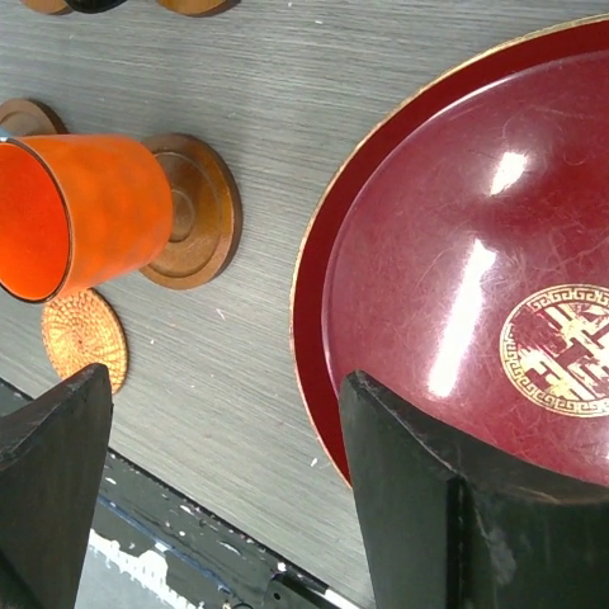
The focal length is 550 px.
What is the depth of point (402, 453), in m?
0.09
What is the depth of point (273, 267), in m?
0.36
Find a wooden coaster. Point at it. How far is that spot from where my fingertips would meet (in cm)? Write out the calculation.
Where the fingertips would meet: pixel (224, 378), depth ≈ 14.9 cm
Wooden coaster: pixel (193, 209), depth ≈ 37.9 cm
Ahead = object depth − fingertip depth = 37.9 − 14.9 = 23.0 cm
Right of the fingertips ≈ -2.6 cm
Down from the fingertips ≈ -8.8 cm
Distance = √(ahead² + right² + down²) = √(23.0² + (-2.6)² + (-8.8)²) = 24.8 cm
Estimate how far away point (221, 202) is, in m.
0.36
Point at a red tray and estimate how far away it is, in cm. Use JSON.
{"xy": [466, 253], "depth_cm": 29.2}
